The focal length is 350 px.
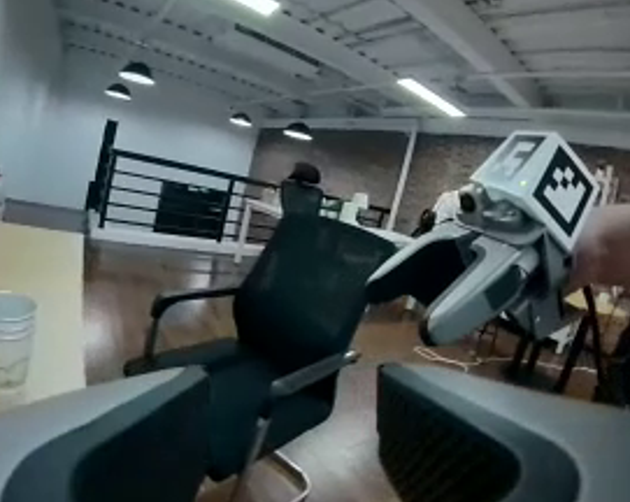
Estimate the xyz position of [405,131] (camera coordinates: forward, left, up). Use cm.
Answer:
(484.8, -134.5, 170.4)

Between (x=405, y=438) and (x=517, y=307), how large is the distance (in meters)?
0.218

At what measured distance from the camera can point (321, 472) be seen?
1.455 meters

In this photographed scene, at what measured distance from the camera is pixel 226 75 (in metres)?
4.424

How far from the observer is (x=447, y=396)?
94mm

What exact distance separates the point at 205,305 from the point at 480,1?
339.3cm

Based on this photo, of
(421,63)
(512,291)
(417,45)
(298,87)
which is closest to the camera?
(512,291)

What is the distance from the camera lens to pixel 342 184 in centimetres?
522.9

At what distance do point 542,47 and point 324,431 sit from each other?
12.098 feet

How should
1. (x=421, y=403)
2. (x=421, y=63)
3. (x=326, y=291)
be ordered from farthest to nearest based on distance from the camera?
(x=421, y=63) → (x=326, y=291) → (x=421, y=403)

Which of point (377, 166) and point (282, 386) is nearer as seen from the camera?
point (282, 386)

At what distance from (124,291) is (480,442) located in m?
2.912

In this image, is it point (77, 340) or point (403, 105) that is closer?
point (77, 340)

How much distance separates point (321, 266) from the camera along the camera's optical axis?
1128mm

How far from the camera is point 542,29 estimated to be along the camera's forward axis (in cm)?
246.2

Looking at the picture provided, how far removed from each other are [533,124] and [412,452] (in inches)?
194.98

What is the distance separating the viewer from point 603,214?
0.272m

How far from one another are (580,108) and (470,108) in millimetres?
1348

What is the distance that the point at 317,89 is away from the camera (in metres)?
4.835

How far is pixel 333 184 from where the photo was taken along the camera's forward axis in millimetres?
5287

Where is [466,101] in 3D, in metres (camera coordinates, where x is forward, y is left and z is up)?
(4.207, -2.038, 1.909)

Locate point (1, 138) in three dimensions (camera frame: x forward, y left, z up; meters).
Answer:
(2.498, 3.025, 0.976)

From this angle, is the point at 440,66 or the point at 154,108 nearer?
the point at 440,66
